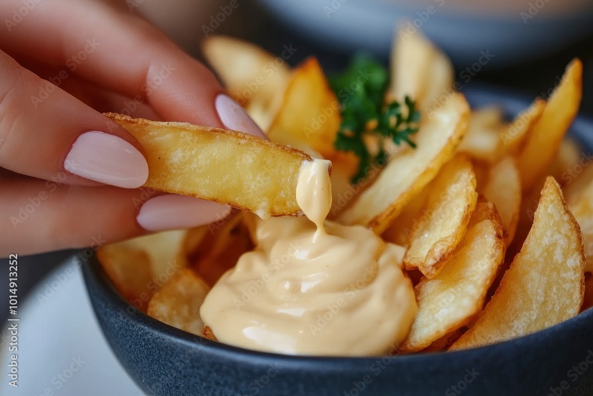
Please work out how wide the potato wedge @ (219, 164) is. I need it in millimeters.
14 mm.
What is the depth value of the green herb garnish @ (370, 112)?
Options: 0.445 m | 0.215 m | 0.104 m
0.215 m
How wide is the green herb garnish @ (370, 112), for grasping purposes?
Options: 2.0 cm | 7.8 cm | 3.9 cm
2.0 cm
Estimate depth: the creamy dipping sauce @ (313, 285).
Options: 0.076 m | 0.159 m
0.159 m
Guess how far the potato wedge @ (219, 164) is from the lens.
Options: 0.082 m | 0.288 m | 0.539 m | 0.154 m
0.154 m
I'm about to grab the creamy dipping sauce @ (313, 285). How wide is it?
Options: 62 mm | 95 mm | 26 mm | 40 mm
40 mm
